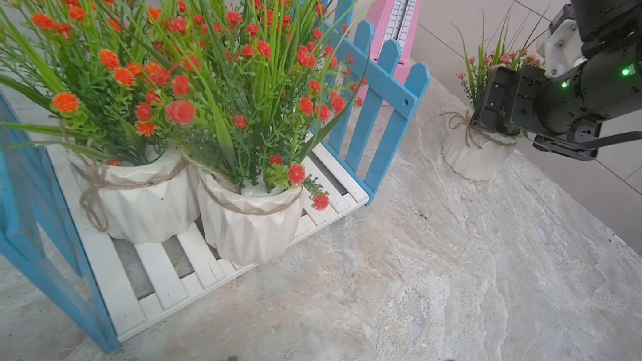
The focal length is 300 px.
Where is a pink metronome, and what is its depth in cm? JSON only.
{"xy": [395, 11], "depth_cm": 43.4}
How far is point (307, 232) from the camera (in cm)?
30.7
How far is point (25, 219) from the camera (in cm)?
13.0
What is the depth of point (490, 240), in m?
0.383
